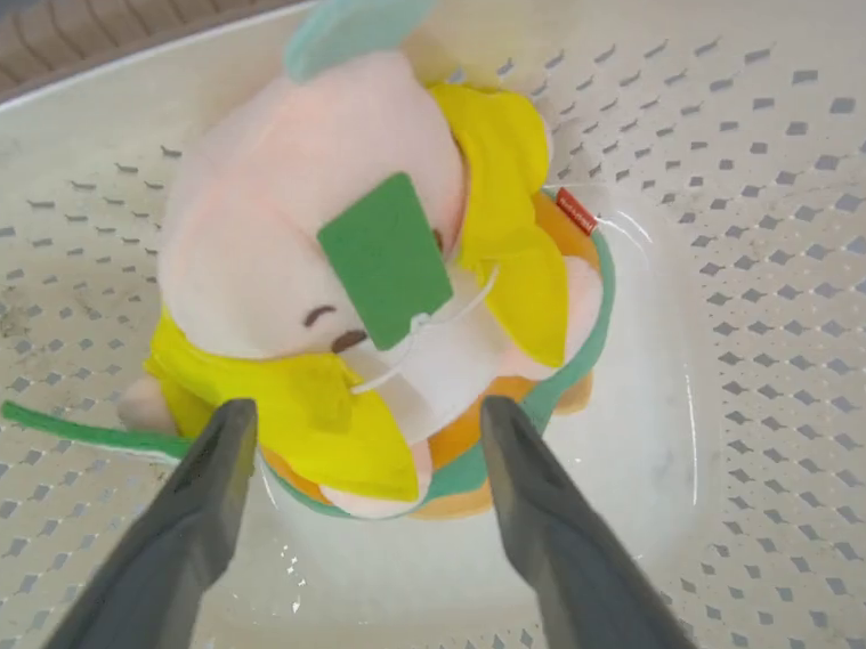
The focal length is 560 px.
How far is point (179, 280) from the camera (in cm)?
11.6
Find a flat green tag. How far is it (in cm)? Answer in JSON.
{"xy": [383, 262], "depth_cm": 11.1}
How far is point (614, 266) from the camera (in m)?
0.240
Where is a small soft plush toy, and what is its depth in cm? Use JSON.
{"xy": [296, 269], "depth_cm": 10.9}
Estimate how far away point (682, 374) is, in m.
0.244
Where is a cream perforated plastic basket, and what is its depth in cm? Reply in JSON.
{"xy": [798, 325], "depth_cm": 18.8}
